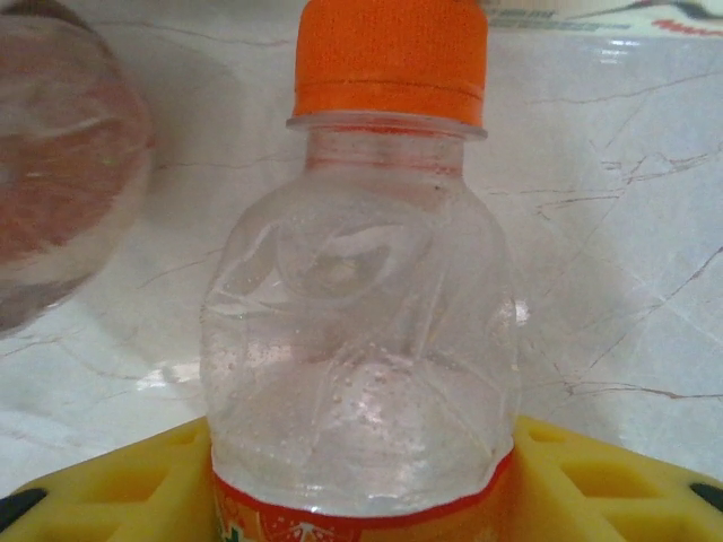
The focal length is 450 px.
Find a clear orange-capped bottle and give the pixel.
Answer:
(362,328)

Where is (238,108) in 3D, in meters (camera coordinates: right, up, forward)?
(-0.027, 0.037, 0.101)

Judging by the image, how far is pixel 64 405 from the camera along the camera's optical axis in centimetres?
13.0

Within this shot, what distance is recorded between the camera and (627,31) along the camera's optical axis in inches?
3.64

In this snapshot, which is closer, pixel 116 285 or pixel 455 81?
pixel 455 81

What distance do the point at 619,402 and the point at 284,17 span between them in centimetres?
12.9

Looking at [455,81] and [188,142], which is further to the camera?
[188,142]

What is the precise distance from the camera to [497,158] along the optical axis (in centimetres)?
10.2

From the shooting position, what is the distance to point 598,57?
3.71 inches

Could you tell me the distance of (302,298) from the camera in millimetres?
68

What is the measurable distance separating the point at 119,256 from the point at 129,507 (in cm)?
7.2

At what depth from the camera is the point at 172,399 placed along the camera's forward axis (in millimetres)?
127

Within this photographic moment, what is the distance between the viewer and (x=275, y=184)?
0.349 feet

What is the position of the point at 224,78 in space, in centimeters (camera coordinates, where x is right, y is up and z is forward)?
(-3.0, 4.4, 9.9)

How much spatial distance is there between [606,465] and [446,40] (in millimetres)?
72

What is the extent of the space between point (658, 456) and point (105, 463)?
0.140 metres

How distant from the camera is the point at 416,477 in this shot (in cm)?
6.1
